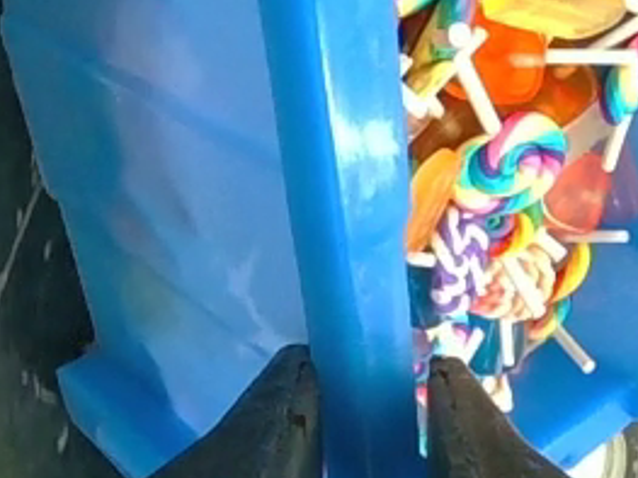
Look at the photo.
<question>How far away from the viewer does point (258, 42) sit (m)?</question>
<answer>Approximately 0.124 m</answer>
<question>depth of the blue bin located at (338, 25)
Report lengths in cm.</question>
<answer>Approximately 10.6 cm</answer>
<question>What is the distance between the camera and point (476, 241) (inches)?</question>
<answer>Approximately 9.1 in</answer>
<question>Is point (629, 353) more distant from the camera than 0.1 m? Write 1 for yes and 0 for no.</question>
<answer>1</answer>
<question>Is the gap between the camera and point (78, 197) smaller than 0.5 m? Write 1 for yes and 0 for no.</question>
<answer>1</answer>
